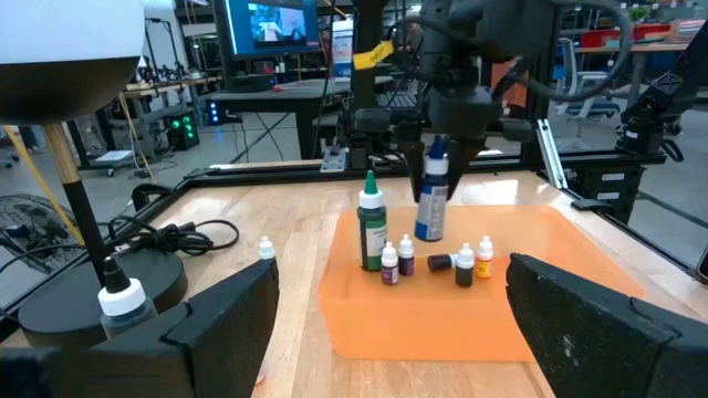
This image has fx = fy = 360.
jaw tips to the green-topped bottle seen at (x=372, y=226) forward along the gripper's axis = 10.9in
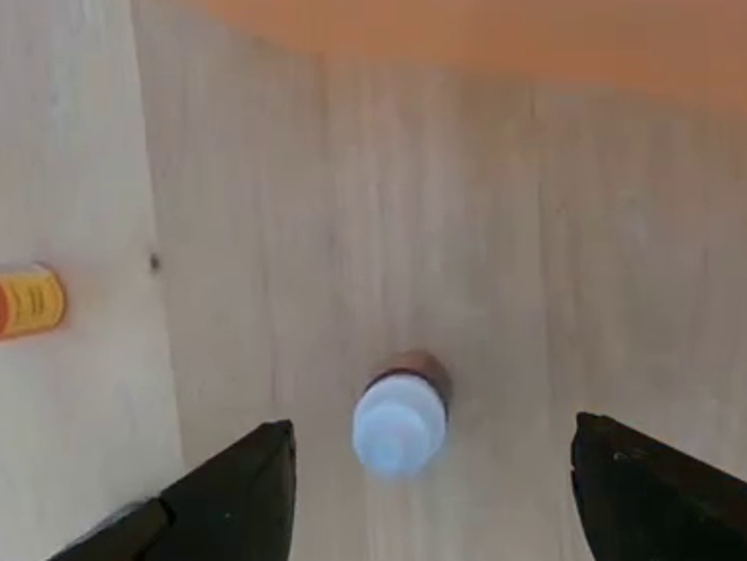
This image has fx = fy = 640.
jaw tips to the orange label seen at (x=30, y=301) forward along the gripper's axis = 1.9in
